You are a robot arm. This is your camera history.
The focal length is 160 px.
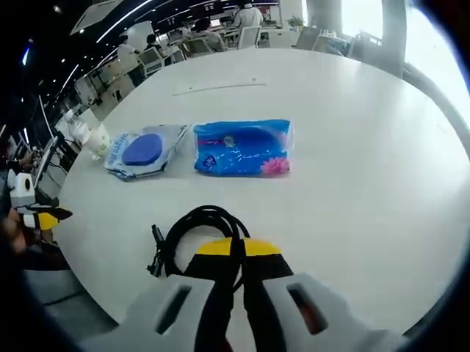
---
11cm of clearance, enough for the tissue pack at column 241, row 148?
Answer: yes
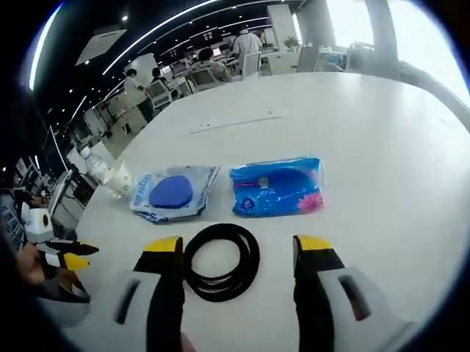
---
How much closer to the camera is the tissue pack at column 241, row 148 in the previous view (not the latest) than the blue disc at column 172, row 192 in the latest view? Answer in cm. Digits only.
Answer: 6.6
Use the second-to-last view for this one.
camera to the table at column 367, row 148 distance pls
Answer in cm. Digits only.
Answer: 19.5
